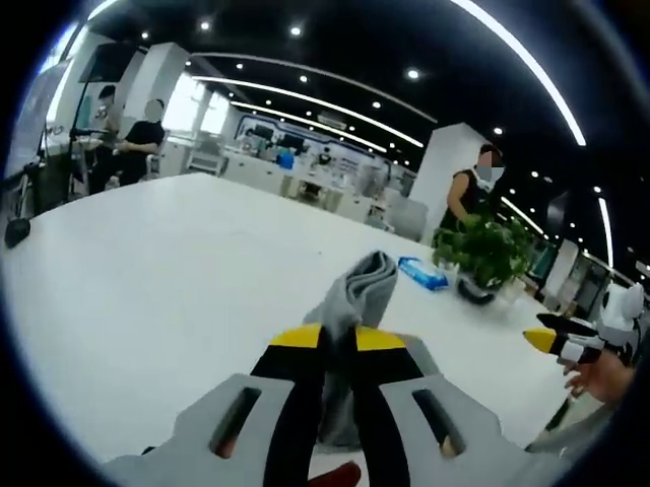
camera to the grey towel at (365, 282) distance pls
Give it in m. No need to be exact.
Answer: 0.13 m
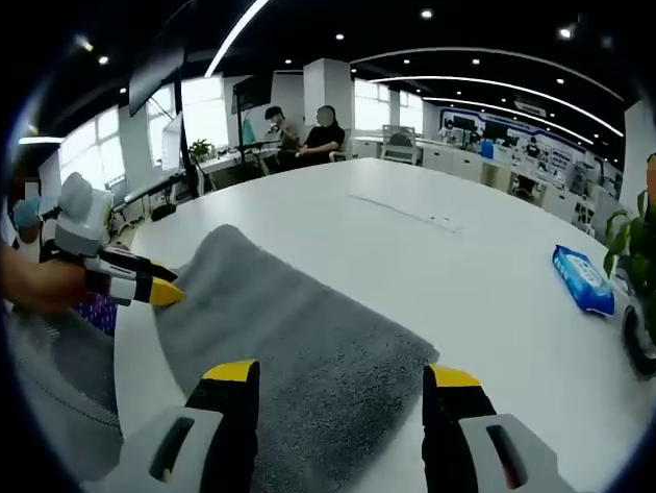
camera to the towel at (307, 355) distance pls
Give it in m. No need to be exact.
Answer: 0.16 m
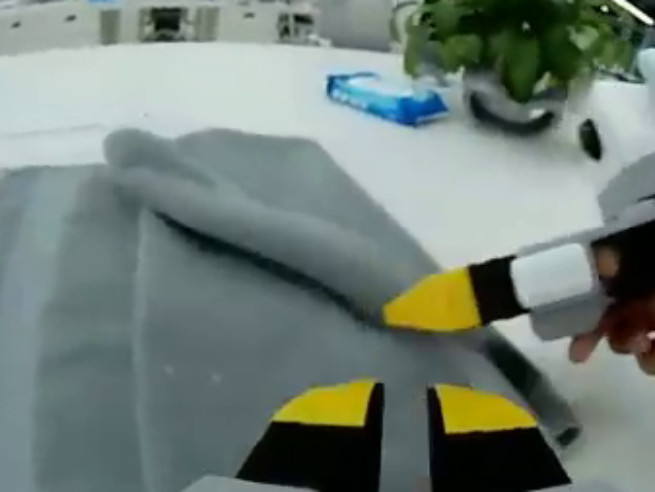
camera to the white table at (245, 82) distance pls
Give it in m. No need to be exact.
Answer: 0.62 m
